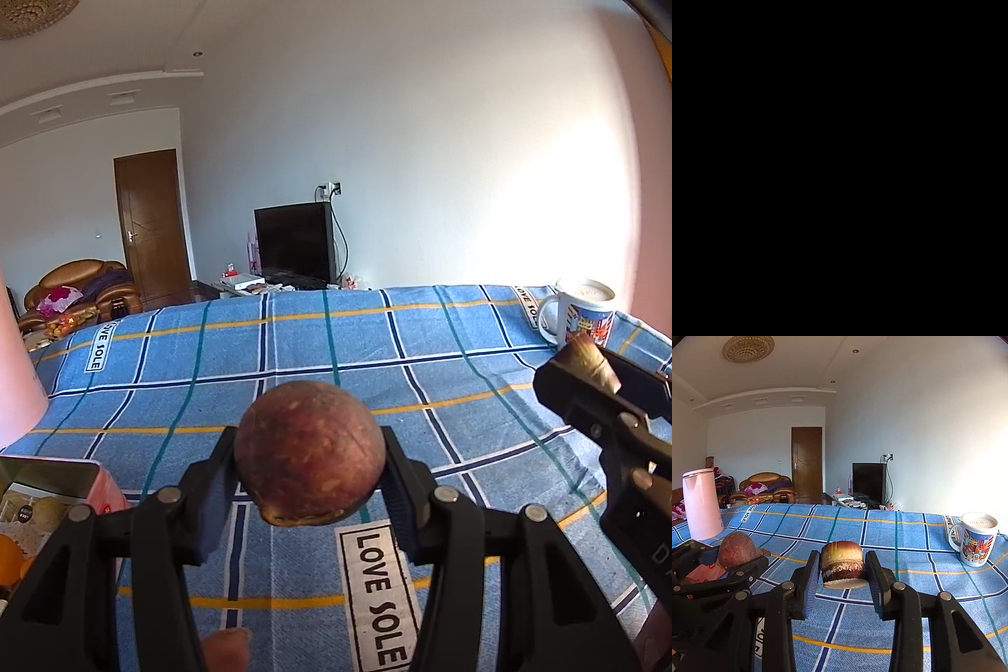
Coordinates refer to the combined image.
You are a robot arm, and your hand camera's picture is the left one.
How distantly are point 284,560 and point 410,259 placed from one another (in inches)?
55.58

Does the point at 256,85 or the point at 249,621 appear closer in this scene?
the point at 249,621

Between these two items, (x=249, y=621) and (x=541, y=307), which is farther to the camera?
(x=541, y=307)

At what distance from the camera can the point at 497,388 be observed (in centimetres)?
28.9

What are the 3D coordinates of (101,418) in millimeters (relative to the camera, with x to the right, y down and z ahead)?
(-243, 85, 255)

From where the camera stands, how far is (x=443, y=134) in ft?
3.451

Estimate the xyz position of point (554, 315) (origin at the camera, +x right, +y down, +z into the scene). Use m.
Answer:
(0.312, -0.033, 0.370)

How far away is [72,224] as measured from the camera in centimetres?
271.0

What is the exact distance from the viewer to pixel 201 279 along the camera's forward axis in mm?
3983

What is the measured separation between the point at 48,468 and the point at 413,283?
1.462 meters

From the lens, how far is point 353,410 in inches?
3.61

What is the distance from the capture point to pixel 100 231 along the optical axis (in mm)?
3009

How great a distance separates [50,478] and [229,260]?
3.175 metres

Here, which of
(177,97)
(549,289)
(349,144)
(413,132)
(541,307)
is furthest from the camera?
(177,97)

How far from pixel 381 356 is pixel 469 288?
187mm

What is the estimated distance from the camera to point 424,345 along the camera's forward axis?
366mm

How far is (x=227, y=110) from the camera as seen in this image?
2245 mm
